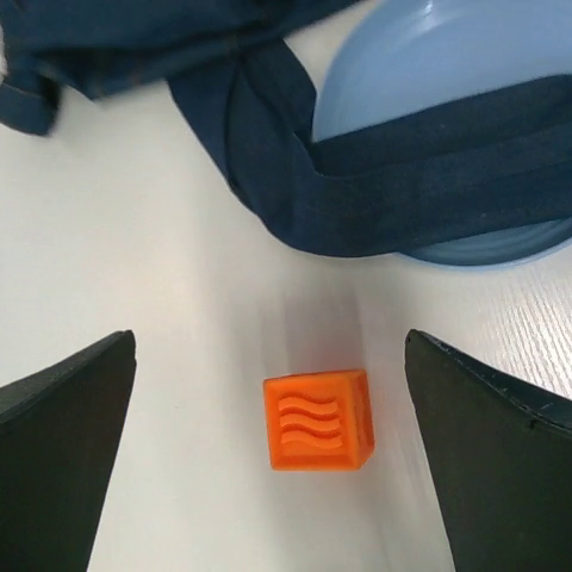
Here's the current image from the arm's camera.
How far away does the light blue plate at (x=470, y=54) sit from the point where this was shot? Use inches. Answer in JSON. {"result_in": 11.8}
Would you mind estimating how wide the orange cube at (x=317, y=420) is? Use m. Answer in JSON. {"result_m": 0.066}
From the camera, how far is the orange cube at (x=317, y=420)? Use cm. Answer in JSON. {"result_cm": 27.2}
